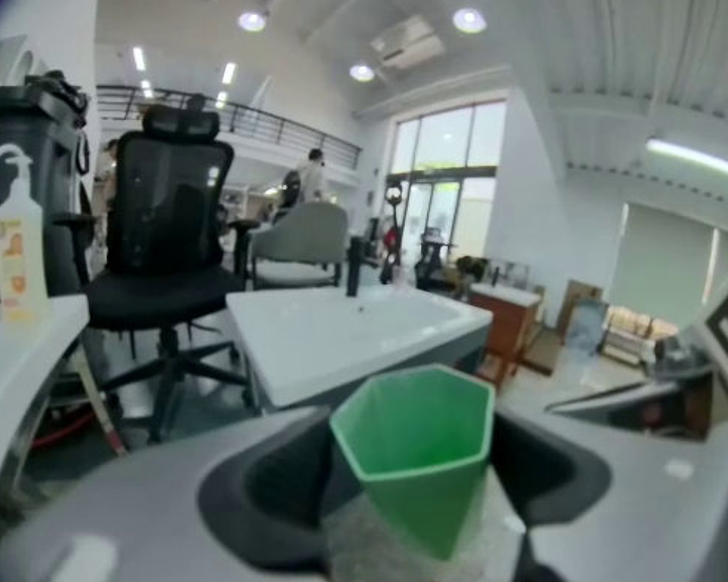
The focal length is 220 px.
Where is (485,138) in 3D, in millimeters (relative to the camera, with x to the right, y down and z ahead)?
(2521, -3447, 3915)

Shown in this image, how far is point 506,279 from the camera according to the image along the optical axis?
340.0 centimetres

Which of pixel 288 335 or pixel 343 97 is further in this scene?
pixel 343 97

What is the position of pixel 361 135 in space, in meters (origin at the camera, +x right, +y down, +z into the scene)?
(-0.256, -4.857, 6.291)

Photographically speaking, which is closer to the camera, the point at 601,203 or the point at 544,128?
the point at 544,128

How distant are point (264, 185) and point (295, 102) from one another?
230.9 cm

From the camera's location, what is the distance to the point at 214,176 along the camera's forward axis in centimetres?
86.8

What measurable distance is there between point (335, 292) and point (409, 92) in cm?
611.2

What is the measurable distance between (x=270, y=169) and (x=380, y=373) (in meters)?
5.994

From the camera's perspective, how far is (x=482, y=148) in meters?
3.996

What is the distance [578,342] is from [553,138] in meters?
2.893

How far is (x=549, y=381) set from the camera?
156.5 centimetres

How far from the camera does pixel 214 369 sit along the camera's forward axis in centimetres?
77.2

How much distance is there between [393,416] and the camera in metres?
0.120

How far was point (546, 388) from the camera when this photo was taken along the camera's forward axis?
146.0 cm

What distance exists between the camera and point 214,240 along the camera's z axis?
90.4 cm

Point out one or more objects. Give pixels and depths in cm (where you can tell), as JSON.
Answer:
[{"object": "pump bottle", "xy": [18, 252]}, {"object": "black office chair", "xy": [169, 252]}, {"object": "green hexagonal cup", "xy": [417, 455], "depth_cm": 11.8}]

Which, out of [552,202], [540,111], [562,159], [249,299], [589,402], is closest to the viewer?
[589,402]
